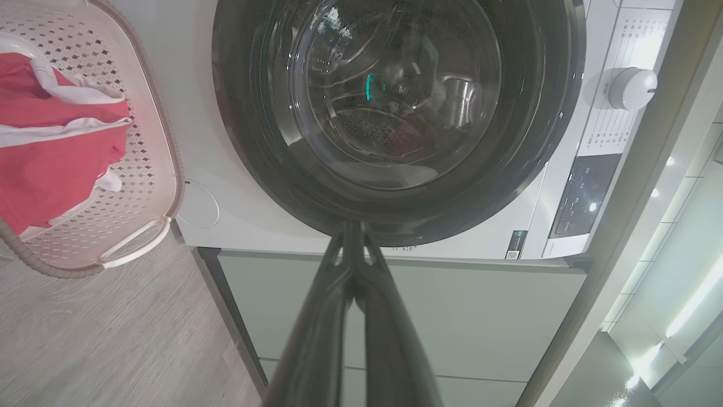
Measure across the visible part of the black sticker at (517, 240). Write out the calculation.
Actual size ≈ 6.1 cm
Edges: (511, 259), (521, 230)
Size in pixels = √((521 − 511)² + (259 − 230)²) = 31 px
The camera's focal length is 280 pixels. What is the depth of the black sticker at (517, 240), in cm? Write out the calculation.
Distance from the camera = focal length × actual size / size in pixels = 280 × 6.1 / 31 = 55.1 cm
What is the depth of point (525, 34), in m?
0.34
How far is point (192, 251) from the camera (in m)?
0.70
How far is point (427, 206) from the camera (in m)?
0.48
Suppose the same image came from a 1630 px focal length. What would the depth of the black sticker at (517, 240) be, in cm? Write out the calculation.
Distance from the camera = focal length × actual size / size in pixels = 1630 × 6.1 / 31 = 320.7 cm
